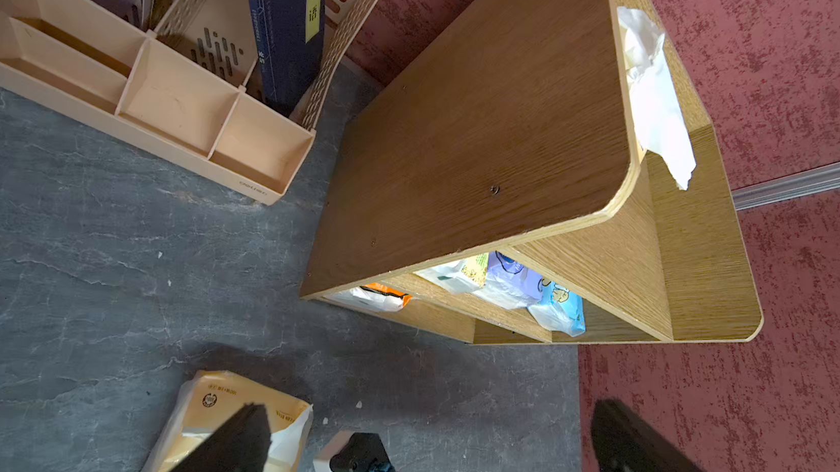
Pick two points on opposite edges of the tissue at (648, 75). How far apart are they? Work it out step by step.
Real size ≈ 13.9 cm
Endpoints: (632, 8), (672, 176)
Size in the image = √((672 − 632)² + (176 − 8)²) = 173 px
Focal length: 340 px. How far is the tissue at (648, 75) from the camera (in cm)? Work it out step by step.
Depth = focal length × real size ÷ size in the image = 340 × 13.9 ÷ 173 = 27.3 cm
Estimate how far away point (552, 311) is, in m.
0.41
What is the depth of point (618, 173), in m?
0.16
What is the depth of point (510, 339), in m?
0.54
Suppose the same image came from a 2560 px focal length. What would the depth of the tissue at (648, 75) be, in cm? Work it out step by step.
Depth = focal length × real size ÷ size in the image = 2560 × 13.9 ÷ 173 = 205.7 cm
